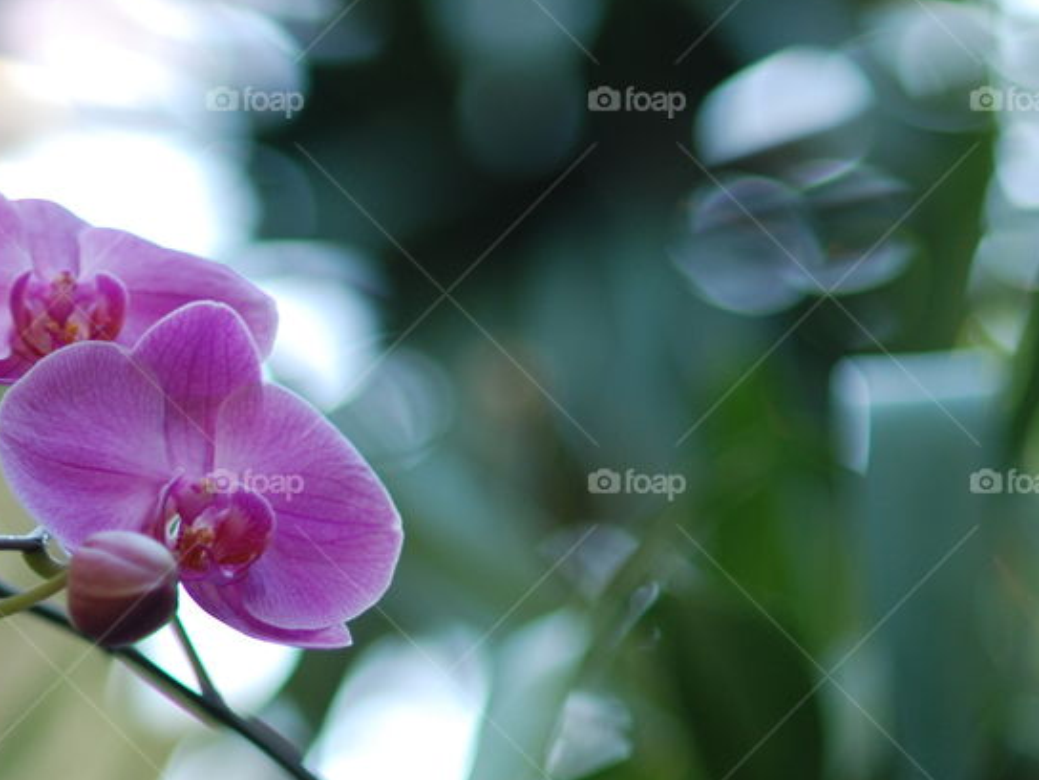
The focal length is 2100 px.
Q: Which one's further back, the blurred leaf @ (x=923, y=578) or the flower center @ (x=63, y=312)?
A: The blurred leaf is the farther one.
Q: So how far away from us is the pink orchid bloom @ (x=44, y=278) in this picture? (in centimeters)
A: Roughly 36.2 cm from the viewpoint.
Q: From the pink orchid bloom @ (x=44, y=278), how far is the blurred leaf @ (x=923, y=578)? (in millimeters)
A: That's roughly 330 mm.
